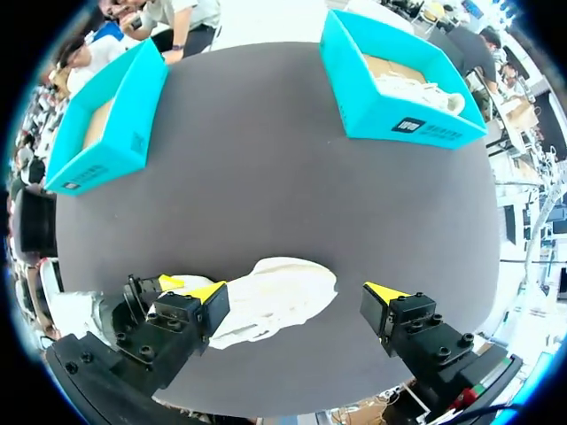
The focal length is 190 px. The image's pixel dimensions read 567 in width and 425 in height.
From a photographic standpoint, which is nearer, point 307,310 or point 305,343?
point 307,310

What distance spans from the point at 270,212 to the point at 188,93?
33.8 cm

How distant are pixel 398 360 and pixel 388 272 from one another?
10.20 inches

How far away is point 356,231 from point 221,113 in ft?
1.111

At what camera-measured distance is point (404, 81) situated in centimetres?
25.4

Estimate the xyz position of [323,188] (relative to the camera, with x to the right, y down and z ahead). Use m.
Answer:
(0.048, -0.051, 0.313)

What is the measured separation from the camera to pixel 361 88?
0.740 feet

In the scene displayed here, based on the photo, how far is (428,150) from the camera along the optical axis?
0.347 metres

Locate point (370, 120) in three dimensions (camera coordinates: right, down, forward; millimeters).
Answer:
(124, -160, 261)

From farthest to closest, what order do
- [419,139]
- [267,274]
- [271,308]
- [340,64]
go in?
[419,139] > [340,64] > [267,274] > [271,308]

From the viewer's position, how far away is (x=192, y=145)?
0.294 metres

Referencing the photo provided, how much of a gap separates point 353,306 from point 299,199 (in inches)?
8.63

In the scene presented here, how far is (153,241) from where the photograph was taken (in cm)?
27.5

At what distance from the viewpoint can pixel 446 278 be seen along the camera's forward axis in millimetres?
333

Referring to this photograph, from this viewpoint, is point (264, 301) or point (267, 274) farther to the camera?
point (267, 274)

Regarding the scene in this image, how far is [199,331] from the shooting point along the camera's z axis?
0.212 feet

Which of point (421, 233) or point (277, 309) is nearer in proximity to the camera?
point (277, 309)

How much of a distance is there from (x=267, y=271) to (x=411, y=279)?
0.295 meters

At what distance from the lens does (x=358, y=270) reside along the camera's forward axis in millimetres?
310

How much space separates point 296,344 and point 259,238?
212 millimetres

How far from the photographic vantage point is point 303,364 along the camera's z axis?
0.940 ft

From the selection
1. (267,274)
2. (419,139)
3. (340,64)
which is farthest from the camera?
(419,139)

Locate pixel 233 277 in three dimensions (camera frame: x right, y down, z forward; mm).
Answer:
(-104, 100, 288)
